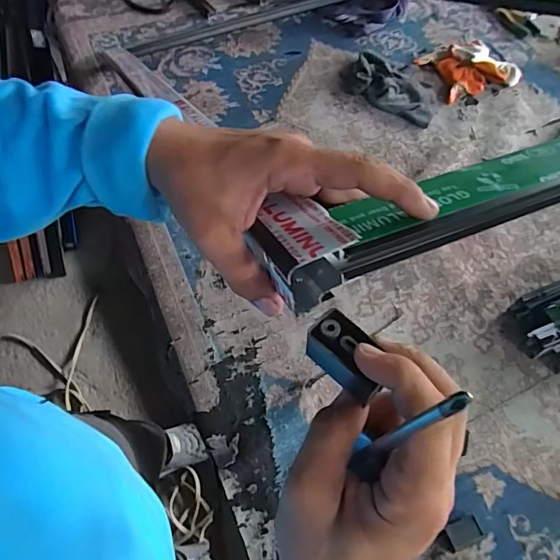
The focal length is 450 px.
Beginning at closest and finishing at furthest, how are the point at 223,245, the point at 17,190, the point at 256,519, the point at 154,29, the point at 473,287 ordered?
the point at 223,245
the point at 17,190
the point at 256,519
the point at 473,287
the point at 154,29

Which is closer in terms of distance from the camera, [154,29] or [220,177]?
[220,177]

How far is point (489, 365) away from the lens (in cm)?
66.5

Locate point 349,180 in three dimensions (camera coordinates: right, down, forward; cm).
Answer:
(3.6, -5.2, 23.6)

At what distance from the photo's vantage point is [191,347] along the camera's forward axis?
25.67 inches

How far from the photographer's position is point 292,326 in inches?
26.84

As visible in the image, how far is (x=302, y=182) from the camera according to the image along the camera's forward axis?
24.3 centimetres

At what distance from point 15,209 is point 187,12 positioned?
0.99m

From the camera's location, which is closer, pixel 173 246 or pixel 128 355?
pixel 173 246

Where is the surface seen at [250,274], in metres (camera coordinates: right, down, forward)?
(-0.016, -0.003, 0.246)

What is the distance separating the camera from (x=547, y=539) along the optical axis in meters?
0.56

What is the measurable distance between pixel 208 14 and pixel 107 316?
953mm

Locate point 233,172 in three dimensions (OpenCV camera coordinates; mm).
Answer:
(-25, -57, 242)

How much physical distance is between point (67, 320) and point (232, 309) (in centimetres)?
102.7

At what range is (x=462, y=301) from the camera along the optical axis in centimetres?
71.6

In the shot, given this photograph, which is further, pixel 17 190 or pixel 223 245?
pixel 17 190

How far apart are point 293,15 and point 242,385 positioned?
0.90 meters

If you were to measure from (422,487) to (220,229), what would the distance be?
0.15 meters

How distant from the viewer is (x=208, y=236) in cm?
24.2

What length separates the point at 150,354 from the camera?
1.44m

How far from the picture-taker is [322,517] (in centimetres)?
19.8

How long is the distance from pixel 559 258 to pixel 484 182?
617mm

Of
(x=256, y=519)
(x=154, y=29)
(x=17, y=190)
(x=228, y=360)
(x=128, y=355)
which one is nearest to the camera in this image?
(x=17, y=190)
